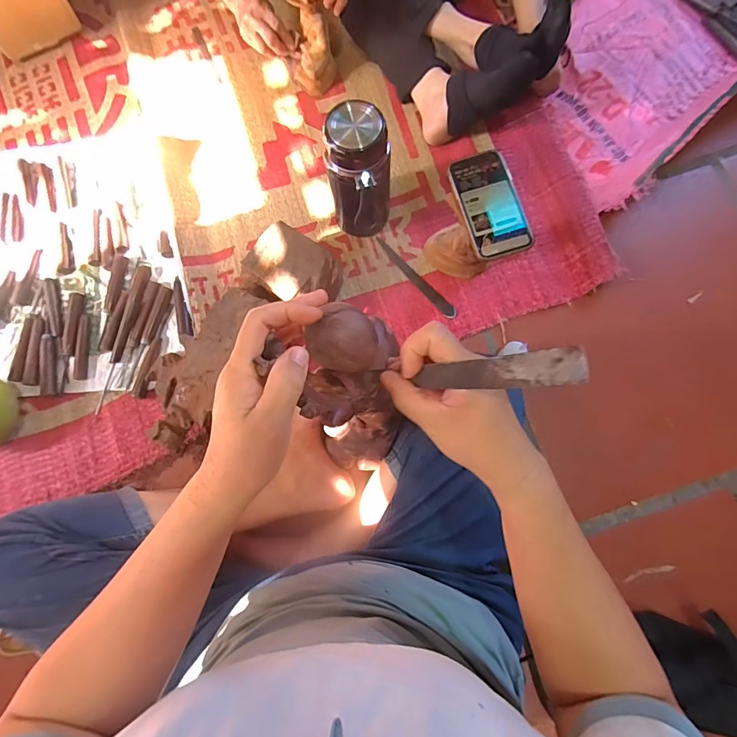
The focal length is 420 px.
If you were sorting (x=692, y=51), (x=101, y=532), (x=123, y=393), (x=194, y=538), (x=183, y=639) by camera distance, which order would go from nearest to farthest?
(x=194, y=538) → (x=183, y=639) → (x=101, y=532) → (x=123, y=393) → (x=692, y=51)

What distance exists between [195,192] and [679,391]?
2.924 feet

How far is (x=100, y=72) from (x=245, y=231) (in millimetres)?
453

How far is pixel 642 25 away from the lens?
2.601ft

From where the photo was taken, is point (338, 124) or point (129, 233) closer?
point (338, 124)

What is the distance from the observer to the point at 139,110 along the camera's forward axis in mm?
812

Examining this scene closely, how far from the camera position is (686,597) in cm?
61.0

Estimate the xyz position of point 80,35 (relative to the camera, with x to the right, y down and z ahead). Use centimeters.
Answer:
(-57.6, -66.7, 84.3)

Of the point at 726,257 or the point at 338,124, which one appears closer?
the point at 338,124

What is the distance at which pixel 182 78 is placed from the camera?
0.821m

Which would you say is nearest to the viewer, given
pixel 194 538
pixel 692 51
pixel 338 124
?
pixel 194 538

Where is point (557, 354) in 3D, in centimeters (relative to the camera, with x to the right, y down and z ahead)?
(10.0, -0.7, 22.4)

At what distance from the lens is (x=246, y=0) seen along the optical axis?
28.47 inches

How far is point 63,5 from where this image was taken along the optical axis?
797 mm

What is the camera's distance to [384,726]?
0.217 metres

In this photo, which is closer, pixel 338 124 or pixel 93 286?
pixel 338 124

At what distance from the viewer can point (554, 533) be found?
0.286 meters

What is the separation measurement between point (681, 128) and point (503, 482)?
75.9 centimetres

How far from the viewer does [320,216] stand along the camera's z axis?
764mm

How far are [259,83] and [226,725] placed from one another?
96.3 centimetres

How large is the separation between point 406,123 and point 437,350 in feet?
2.222

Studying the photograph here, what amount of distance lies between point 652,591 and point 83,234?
108.7 cm

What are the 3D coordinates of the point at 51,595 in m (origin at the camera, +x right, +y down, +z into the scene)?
(-0.337, 0.241, 0.448)
